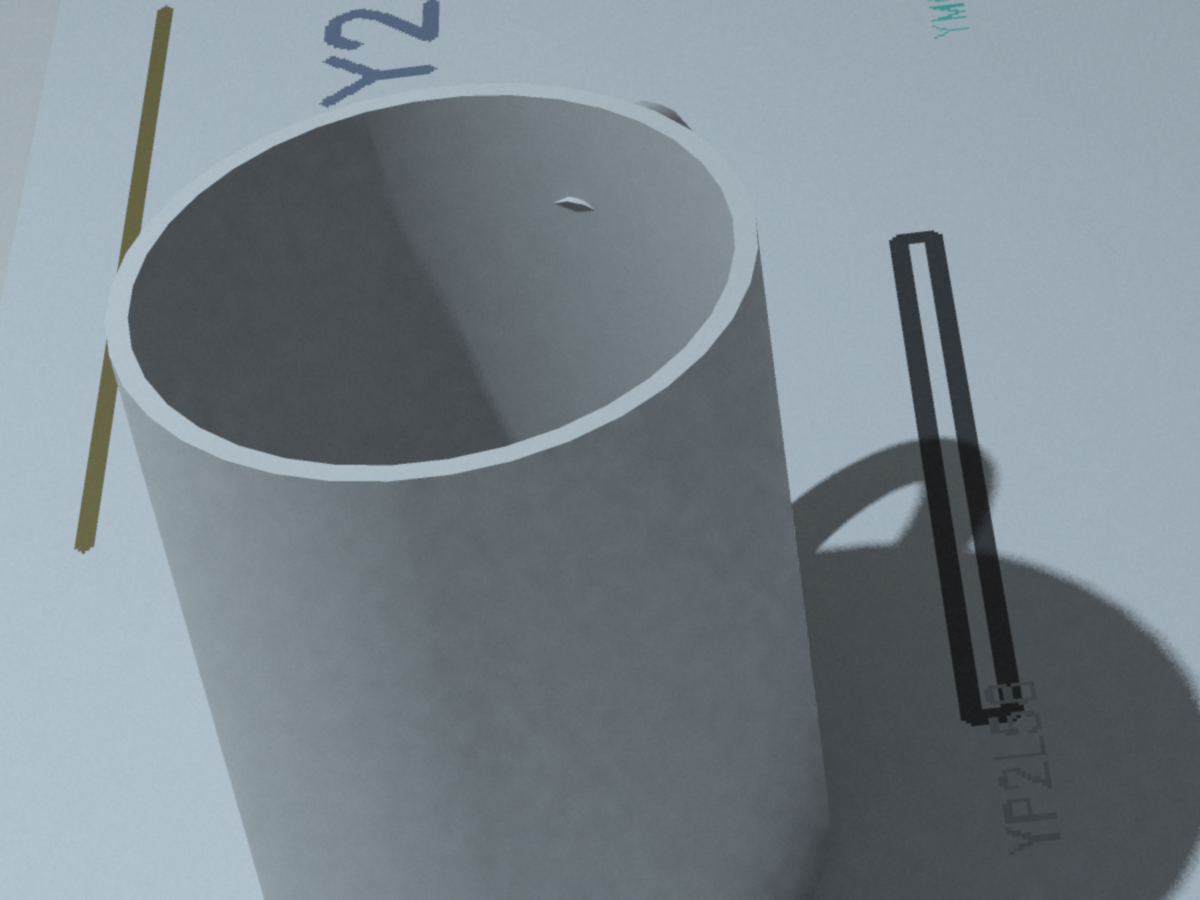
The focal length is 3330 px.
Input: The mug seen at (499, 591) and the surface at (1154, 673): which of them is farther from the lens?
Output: surface at (1154, 673)
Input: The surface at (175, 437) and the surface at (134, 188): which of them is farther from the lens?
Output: surface at (134, 188)
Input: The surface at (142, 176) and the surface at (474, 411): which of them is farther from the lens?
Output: surface at (142, 176)
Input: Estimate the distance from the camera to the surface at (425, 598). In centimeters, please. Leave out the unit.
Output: 41.7
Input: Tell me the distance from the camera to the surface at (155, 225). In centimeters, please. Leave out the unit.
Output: 45.3
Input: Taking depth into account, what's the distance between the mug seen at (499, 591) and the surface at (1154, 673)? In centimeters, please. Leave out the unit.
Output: 14.1
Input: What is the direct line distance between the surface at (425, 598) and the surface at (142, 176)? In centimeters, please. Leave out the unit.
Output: 26.4
